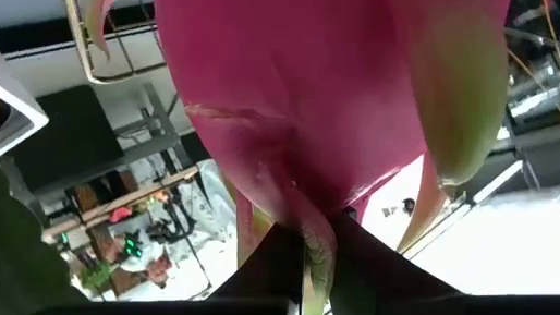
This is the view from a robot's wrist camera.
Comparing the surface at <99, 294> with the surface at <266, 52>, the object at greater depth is the surface at <99, 294>.
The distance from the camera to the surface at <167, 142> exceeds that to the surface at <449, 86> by 278.1 cm.
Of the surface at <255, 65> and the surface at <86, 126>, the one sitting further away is the surface at <86, 126>.
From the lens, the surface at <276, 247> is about 7.7 cm away.
